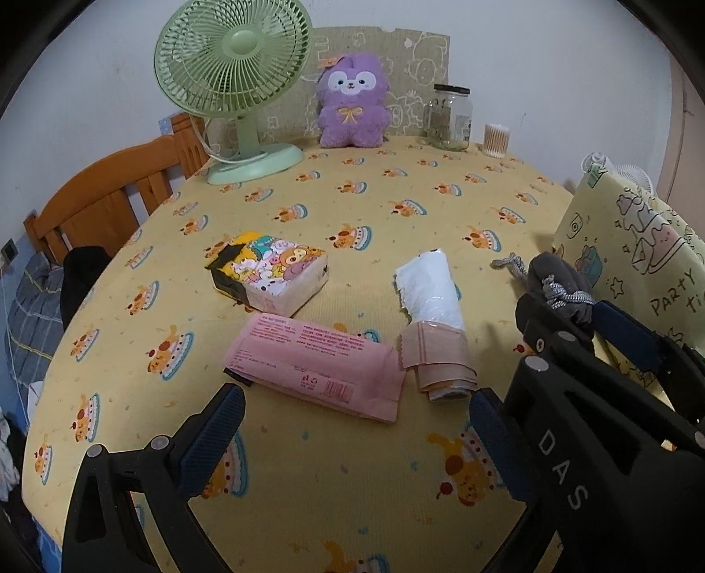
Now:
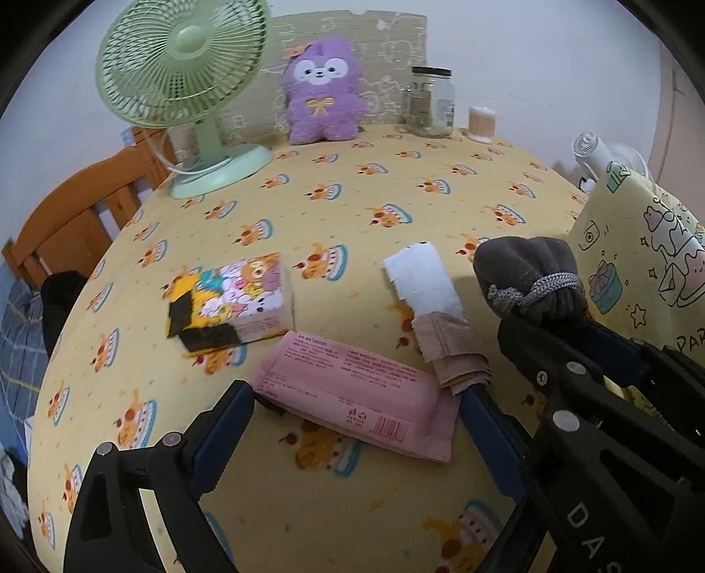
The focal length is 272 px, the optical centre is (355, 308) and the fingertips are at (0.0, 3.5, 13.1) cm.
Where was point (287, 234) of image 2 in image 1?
[320, 216]
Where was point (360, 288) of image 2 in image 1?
[380, 257]
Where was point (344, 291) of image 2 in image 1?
[367, 259]
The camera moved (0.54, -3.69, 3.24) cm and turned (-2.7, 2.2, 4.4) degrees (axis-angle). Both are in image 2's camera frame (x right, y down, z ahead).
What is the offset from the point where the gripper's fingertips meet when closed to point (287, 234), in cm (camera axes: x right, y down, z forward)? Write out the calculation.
Same point in image 1: (320, 216)
Lens distortion: small
Without the rotation = (320, 216) rotated by (2.7, -2.2, -4.4) degrees = (301, 204)
Shift in y = 204 - 234 = -30 px
Pixels from centre = 204 - 308 = -104 px
Depth = (focal length * move down - pixels from centre * move ahead) / shift = (272 * (-3.69) - (-104) * 3.24) / (-30) = (-1003.68 - (-336.96)) / (-30) = -666.72 / (-30) = 22.2 cm
Right of the camera: about -5.8 cm
Down from the camera: about -6.3 cm
From the fingertips = (right, down, depth) - fingertips = (-5.8, -6.3, 22.2) - (0.0, 3.5, 13.1) = (-5.8, -9.8, 9.1) cm
Would closing now pinch that exact spot? no
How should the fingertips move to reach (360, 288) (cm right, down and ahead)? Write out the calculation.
Same point in image 1: (380, 257)
Lens distortion: small
Without the rotation = (380, 257) rotated by (2.7, -2.2, -4.4) degrees = (365, 242)
Shift in y = 242 - 288 = -46 px
Pixels from centre = 242 - 308 = -66 px
Depth = (focal length * move down - pixels from centre * move ahead) / shift = (272 * (-3.69) - (-66) * 3.24) / (-46) = (-1003.68 - (-213.84)) / (-46) = -789.84 / (-46) = 17.2 cm
Right of the camera = (x - centre x) * depth / focal length = (360 - 355) * 17.2 / 272 = 0.3 cm
Down from the camera = (y - centre y) * depth / focal length = (288 - 308) * 17.2 / 272 = -1.3 cm
From the fingertips = (right, down, depth) - fingertips = (0.3, -1.3, 17.2) - (0.0, 3.5, 13.1) = (0.3, -4.8, 4.1) cm
Would closing now pinch that exact spot? no
